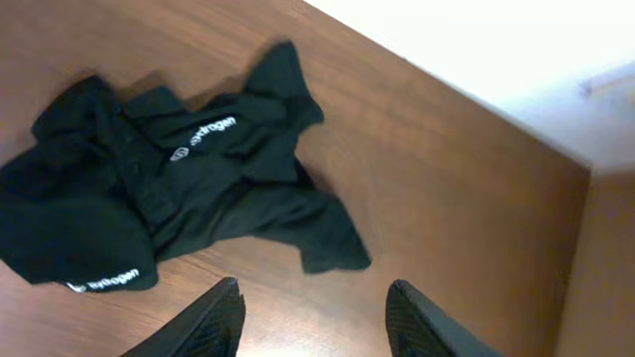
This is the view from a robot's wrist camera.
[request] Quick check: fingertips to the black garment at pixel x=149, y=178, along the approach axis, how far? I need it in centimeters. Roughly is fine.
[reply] 26 cm
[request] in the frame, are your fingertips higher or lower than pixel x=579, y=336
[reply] higher
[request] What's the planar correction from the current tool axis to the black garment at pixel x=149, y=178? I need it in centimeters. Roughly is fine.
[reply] 19 cm to the left, 8 cm down
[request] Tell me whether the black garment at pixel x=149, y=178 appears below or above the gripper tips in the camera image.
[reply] above
